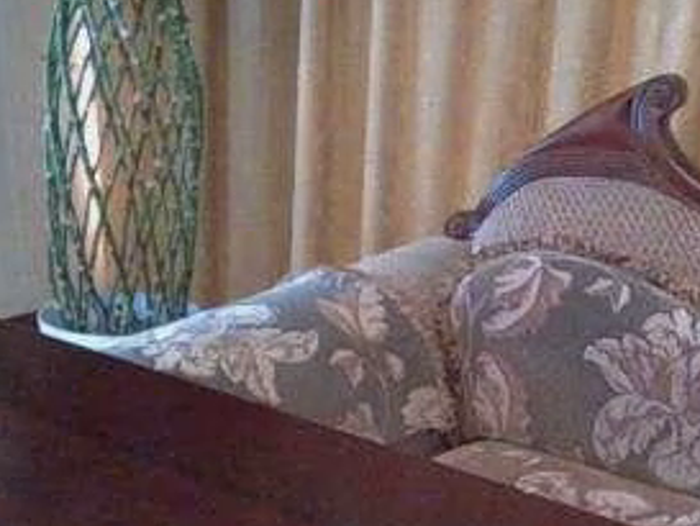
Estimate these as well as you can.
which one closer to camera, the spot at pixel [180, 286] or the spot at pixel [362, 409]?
spot at pixel [362, 409]
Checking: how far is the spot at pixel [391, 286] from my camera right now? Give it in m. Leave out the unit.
1.49
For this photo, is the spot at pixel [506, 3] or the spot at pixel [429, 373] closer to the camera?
spot at pixel [429, 373]
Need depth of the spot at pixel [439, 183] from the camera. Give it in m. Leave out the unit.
2.41
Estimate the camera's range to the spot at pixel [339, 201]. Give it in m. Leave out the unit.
2.56
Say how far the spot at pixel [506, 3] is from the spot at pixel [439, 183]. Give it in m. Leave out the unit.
0.43
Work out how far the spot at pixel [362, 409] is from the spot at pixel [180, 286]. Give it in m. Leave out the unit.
0.91
